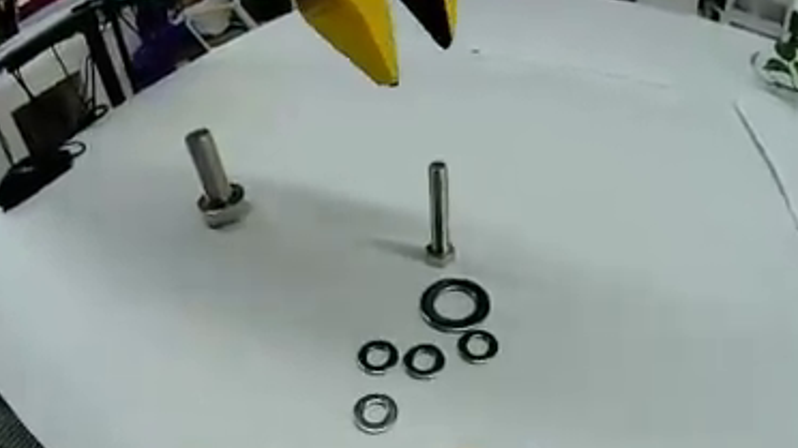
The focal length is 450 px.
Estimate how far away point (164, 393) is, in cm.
21.6
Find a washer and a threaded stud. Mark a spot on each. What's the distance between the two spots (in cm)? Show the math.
Washer: pixel (457, 305), depth ≈ 22.8 cm
Threaded stud: pixel (438, 211), depth ≈ 23.5 cm
Offset across the image ≈ 5.0 cm
Depth offset = 23.5 - 22.8 = 0.7 cm
Total distance = √(offset across the image² + depth offset²) = √(5.0² + 0.7²) = 5.0 cm
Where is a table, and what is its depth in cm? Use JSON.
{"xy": [659, 395], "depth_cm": 16.5}
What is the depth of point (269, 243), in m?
0.293
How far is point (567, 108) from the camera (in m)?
0.377
